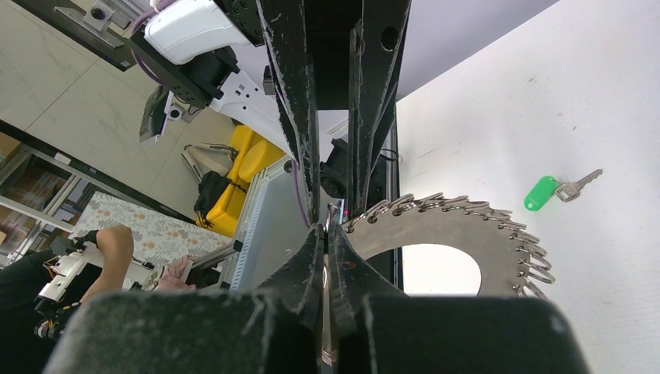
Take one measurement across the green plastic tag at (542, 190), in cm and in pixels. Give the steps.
Physical size ≈ 4.8 cm
Edge pixels: (528, 209), (553, 178)
Size in pixels = sqrt((553 - 528)^2 + (209 - 178)^2) = 40 px
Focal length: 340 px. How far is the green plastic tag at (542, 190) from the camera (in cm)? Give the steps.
Distance from the camera = focal length * physical size / size in pixels = 340 * 4.8 / 40 = 40.8 cm
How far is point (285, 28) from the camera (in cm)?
13.8
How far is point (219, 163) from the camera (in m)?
2.81
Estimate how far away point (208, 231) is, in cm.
266.6
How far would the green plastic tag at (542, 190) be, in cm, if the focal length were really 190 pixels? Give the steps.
Distance from the camera = focal length * physical size / size in pixels = 190 * 4.8 / 40 = 22.8 cm
